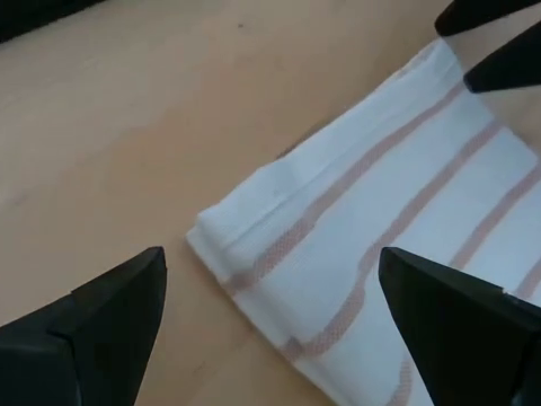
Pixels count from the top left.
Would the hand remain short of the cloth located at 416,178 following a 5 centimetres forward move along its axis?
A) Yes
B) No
A
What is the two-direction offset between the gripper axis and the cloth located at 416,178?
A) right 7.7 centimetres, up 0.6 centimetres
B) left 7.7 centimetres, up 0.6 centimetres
A
